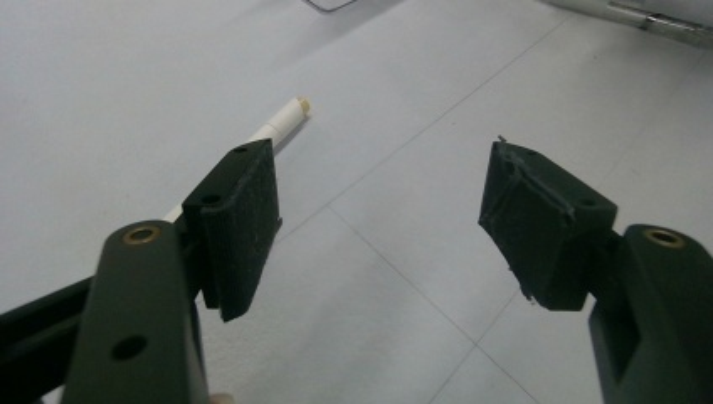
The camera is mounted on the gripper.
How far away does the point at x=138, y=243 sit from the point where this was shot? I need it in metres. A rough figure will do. 0.07 metres
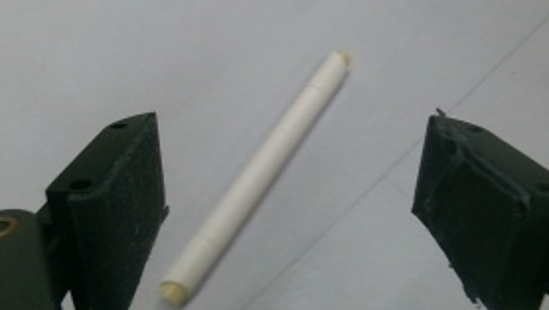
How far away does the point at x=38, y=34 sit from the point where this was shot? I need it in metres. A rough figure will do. 0.24 metres
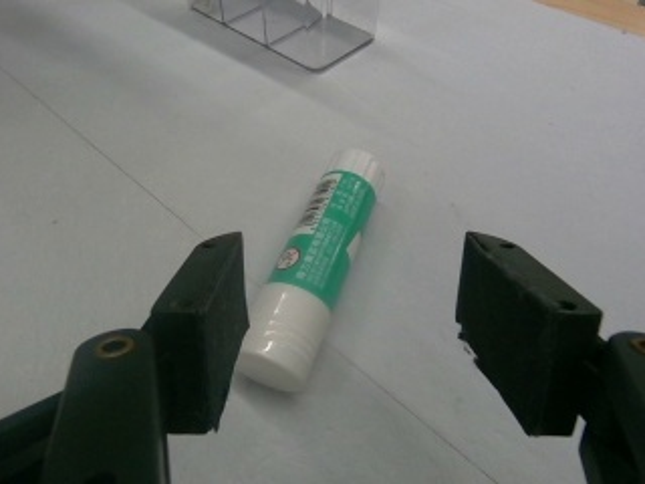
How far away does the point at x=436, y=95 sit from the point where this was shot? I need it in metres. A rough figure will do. 0.25 metres
